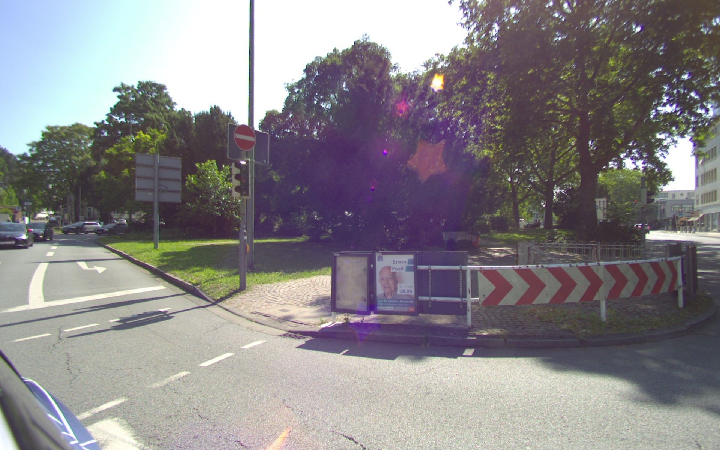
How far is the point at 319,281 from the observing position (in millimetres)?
9728

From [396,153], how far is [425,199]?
8.36 ft

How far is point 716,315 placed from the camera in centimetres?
613

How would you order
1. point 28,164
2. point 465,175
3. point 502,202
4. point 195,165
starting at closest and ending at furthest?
point 465,175
point 502,202
point 195,165
point 28,164

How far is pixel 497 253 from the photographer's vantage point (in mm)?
18449

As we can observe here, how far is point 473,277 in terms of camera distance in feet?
17.6

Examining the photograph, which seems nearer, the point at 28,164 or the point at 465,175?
the point at 465,175

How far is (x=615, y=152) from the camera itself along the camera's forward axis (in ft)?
67.1

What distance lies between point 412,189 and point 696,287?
1092 centimetres

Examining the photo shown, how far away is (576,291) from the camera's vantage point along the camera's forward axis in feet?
17.8

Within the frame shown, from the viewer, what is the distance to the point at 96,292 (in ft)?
29.6

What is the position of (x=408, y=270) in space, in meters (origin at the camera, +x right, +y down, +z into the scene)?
(0.80, 0.66, 5.48)

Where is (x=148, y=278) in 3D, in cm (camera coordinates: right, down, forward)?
(-654, 167, 1186)

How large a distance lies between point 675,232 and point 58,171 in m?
113

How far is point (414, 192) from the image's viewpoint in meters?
16.7

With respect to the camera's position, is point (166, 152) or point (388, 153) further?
point (166, 152)

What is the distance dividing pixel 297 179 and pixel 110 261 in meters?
9.25

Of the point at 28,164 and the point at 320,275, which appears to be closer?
the point at 320,275

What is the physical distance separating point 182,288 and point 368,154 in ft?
30.9

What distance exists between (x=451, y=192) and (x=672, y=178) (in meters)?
33.0

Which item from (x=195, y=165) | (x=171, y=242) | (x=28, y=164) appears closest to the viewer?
(x=171, y=242)

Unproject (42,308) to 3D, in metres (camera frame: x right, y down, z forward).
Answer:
(-6.08, 1.60, 7.30)

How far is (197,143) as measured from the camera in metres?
33.4
